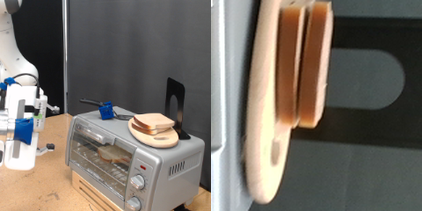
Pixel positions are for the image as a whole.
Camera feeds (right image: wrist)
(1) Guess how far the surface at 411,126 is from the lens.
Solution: 369 millimetres.
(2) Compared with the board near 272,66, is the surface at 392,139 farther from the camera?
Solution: Yes.
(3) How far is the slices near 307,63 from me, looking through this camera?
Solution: 274 millimetres.
